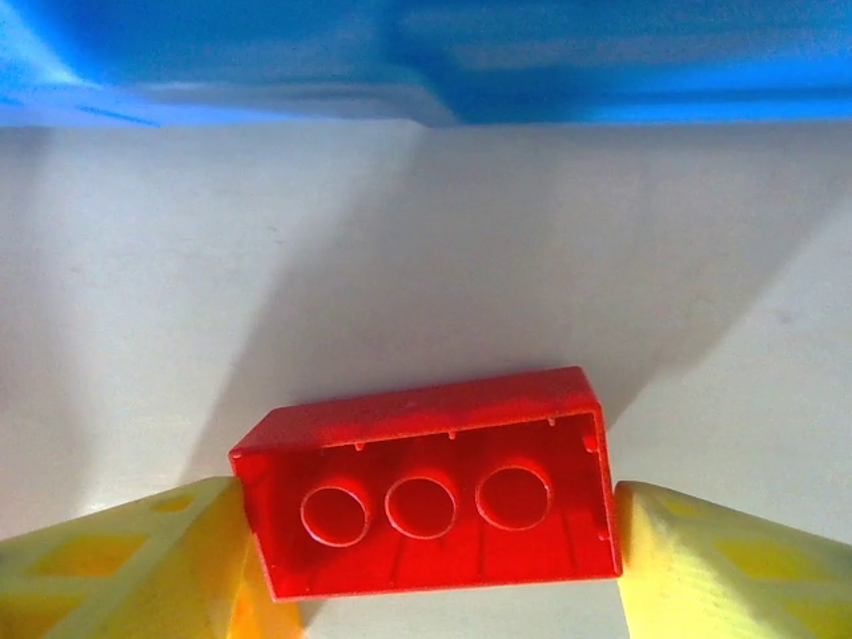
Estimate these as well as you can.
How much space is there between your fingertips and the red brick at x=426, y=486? approx 0.5 cm
